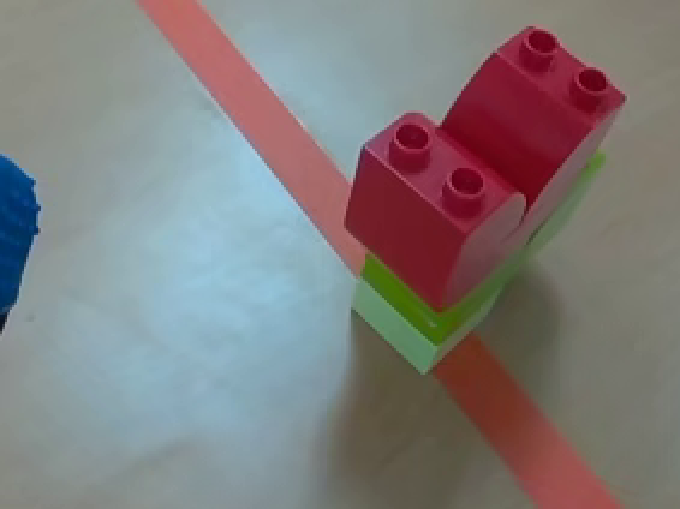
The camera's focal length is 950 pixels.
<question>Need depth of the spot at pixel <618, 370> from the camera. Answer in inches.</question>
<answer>Approximately 11.4in.</answer>
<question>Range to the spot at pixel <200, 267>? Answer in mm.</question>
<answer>The depth is 289mm.</answer>
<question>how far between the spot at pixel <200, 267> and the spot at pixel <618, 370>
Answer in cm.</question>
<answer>Around 13.0cm.</answer>
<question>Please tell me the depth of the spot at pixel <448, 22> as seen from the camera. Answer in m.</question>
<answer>The depth is 0.345m.</answer>
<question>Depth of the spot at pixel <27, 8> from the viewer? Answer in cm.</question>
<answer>Roughly 32.7cm.</answer>
